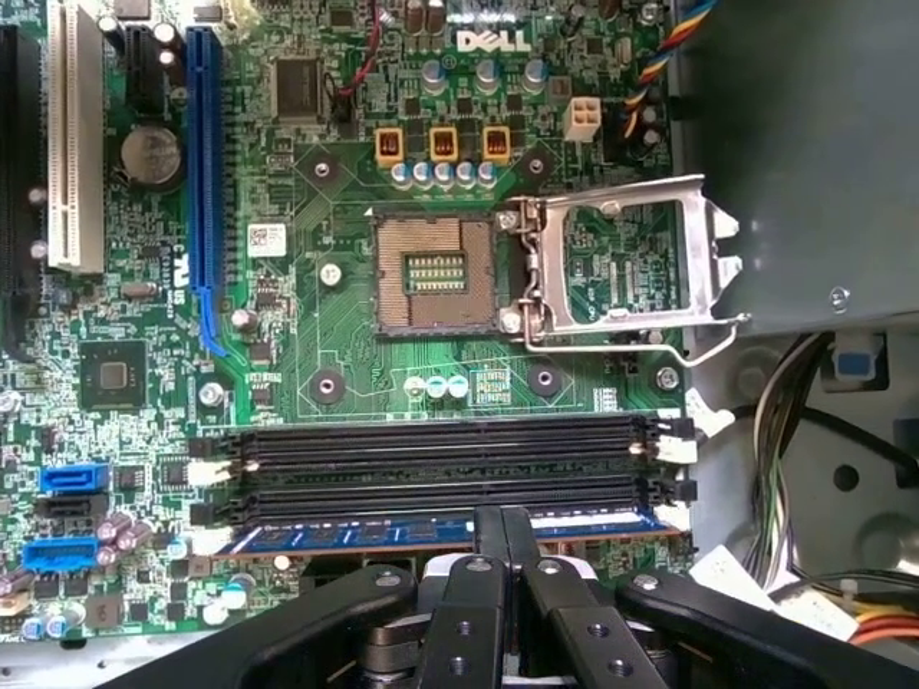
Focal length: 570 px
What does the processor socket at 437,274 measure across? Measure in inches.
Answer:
1.6in
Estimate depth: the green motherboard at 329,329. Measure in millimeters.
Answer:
195mm
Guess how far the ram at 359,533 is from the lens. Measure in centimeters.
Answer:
17.8cm
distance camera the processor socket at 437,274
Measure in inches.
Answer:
7.7in
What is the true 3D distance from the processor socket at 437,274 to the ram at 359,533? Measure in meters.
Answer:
0.089m
